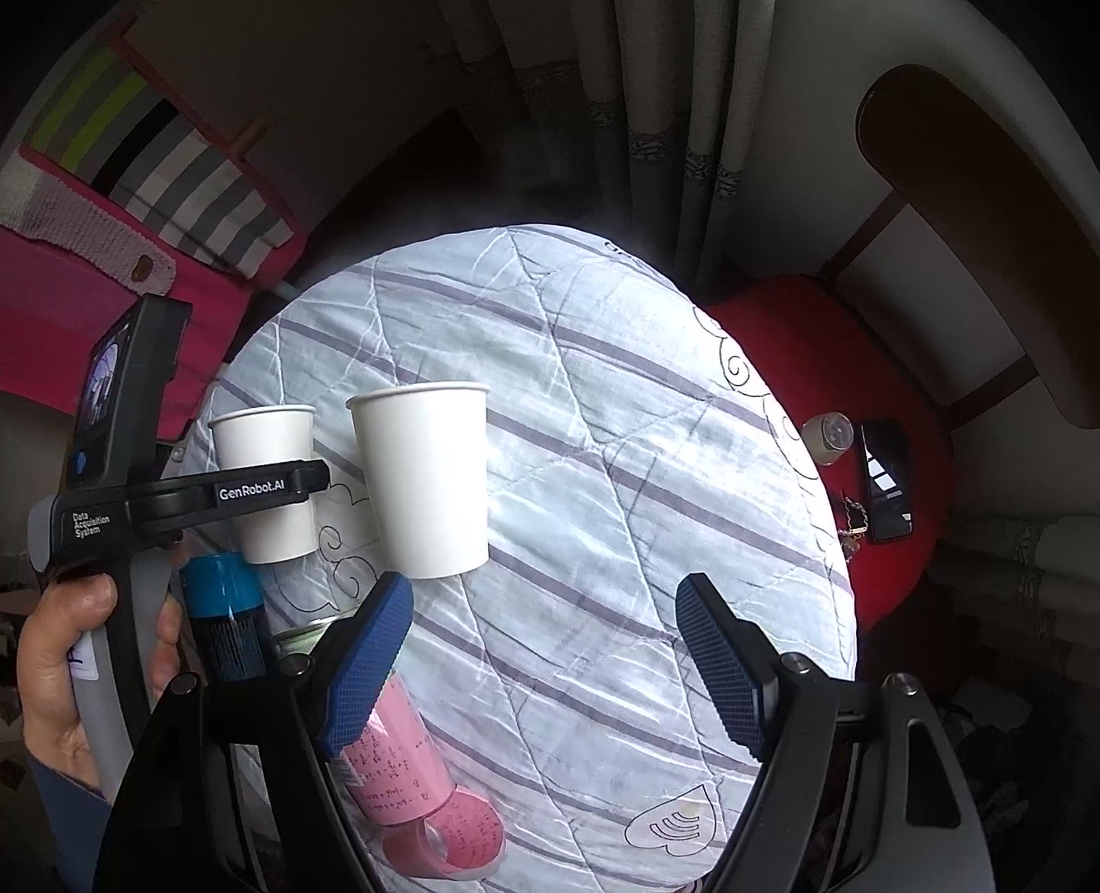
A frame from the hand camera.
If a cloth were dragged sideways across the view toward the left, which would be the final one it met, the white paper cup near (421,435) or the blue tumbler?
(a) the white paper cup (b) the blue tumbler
(b) the blue tumbler
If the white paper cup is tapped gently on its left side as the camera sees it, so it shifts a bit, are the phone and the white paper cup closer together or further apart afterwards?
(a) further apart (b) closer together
(b) closer together
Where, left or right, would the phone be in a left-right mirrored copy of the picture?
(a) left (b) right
(a) left
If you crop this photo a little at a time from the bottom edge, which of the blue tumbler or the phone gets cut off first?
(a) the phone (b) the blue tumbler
(b) the blue tumbler
